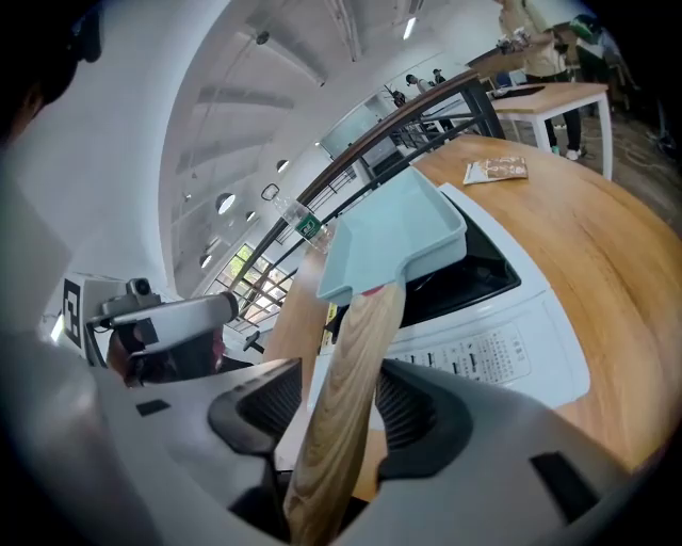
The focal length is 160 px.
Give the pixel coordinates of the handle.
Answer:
(362, 332)

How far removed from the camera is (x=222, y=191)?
3630mm

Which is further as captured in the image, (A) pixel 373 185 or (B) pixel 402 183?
(A) pixel 373 185

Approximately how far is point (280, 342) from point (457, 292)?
0.500 meters

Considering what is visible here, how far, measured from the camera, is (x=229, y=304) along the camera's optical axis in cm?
10.9

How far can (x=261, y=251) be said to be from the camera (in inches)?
52.17

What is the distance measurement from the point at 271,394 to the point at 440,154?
2.702ft

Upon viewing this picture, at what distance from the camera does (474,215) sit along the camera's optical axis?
0.155 meters

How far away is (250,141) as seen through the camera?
10.608 ft

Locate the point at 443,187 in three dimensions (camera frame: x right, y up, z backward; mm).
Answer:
(178, 154, -233)

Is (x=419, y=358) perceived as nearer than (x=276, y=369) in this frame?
No

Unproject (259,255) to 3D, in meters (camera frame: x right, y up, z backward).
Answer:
(-0.747, 0.185, -1.370)

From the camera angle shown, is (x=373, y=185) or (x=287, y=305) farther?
(x=373, y=185)

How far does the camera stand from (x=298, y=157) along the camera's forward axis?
15.409ft

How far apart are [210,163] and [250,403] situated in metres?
4.735

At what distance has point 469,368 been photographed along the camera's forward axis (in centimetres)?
8.7

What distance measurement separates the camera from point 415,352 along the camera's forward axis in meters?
0.124

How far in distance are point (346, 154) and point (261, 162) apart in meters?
5.427
